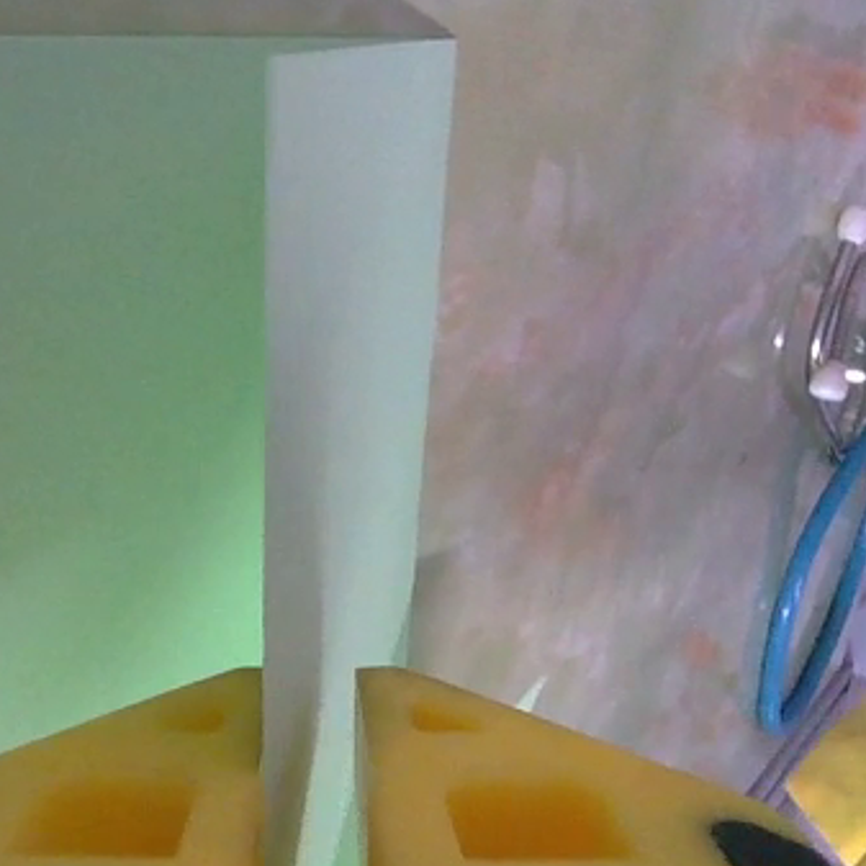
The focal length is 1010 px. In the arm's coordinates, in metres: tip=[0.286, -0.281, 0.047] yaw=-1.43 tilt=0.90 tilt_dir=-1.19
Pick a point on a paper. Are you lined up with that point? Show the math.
Paper: at (34, 289)
Going straight down, the gripper lands at: (88, 536)
Gap right in the image ≈ -0.006 m
Gap up in the image ≈ 0.031 m
Image right, in the arm's axes = (cos(yaw), sin(yaw)) = (cos(-1.43), sin(-1.43)) = (0.140, -0.990)
Image up, in the arm's axes = (-sin(yaw), cos(yaw)) = (0.990, 0.140)
Move = gap right * image right + gap up * image up = -0.006 * (0.140, -0.990) + 0.031 * (0.990, 0.140) = (0.030, 0.010) m
Goal = tip + move = (0.286, -0.281) + (0.030, 0.010) = (0.316, -0.271) m
Length of the move = sqrt(0.030^2 + 0.010^2) = 0.032 m
Lined up (within 0.02 m)? 0.032 >= 0.02, so no
